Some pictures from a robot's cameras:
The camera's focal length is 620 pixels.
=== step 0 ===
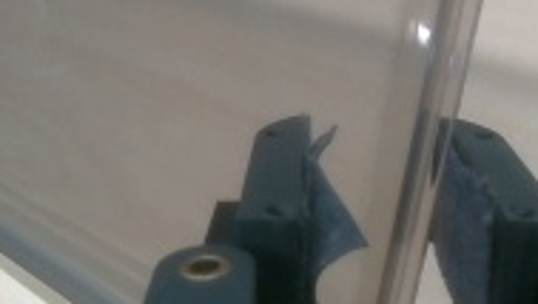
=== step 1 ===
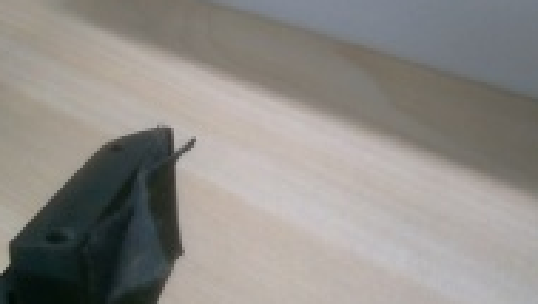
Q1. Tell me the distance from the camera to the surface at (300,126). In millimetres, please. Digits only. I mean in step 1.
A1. 224

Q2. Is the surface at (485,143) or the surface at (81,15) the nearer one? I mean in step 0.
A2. surface at (485,143)

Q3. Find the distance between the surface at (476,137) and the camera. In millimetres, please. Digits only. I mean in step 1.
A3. 195

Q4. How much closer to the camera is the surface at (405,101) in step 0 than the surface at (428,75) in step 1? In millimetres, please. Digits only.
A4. 39

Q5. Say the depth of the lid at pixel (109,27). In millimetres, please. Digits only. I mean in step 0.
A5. 240

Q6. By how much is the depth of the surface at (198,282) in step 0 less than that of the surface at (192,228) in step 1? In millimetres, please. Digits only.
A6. 149

